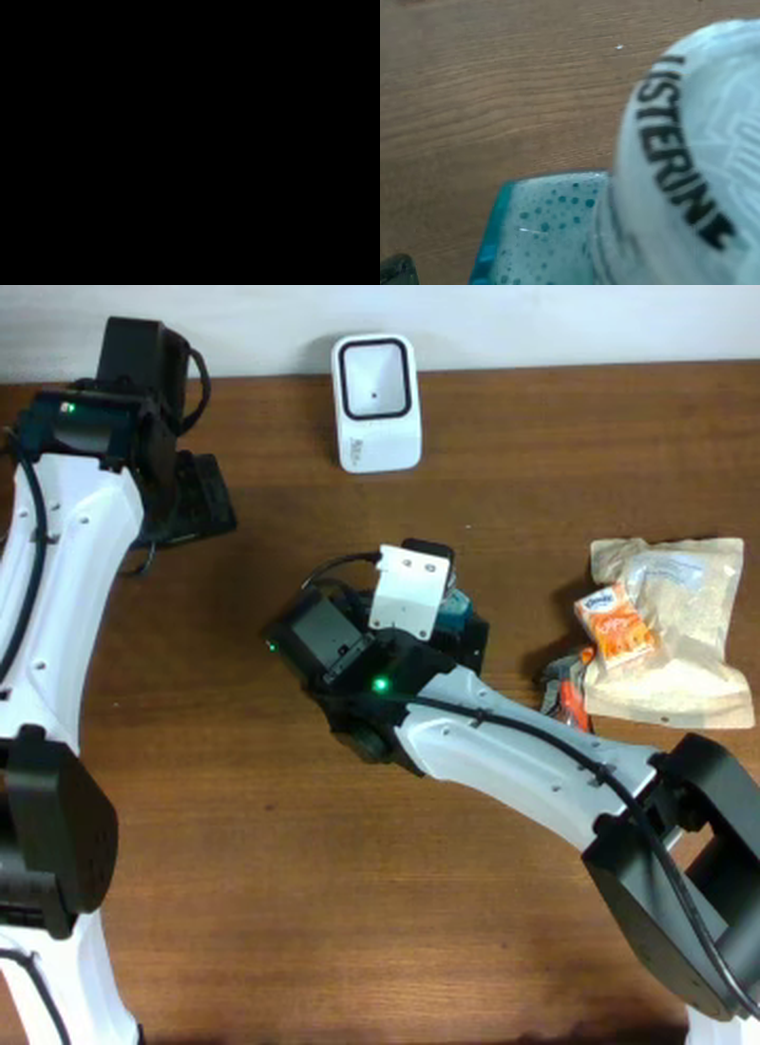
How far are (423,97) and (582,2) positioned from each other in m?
0.120

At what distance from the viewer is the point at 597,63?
0.247m

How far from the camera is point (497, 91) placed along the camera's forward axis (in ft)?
0.784

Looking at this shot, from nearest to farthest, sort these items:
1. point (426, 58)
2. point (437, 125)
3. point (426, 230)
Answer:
1. point (426, 230)
2. point (437, 125)
3. point (426, 58)

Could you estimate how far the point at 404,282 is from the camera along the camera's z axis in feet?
0.309

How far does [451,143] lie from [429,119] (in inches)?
0.81

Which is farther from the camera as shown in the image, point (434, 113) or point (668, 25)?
point (668, 25)

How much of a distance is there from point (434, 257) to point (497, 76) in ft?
0.350

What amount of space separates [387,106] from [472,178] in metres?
0.069

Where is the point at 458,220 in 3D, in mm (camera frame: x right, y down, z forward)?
(-55, 39, 205)

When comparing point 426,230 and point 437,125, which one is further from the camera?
point 437,125

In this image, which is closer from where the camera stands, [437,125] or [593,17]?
[437,125]

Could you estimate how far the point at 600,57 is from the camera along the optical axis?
250 mm

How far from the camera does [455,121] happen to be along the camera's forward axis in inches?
9.07

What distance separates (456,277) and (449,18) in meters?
0.162

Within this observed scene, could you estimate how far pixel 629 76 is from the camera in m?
0.243

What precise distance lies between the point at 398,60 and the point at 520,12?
0.081m

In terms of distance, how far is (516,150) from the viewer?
222 mm

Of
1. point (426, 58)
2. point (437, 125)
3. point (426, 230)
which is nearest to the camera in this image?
point (426, 230)

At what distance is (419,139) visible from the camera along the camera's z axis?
0.226 metres

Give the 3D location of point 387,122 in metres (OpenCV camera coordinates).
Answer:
(-0.100, -0.011, 0.231)

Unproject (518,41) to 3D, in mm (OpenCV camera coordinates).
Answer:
(-32, -64, 255)

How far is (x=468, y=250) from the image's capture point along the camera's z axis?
0.651 feet
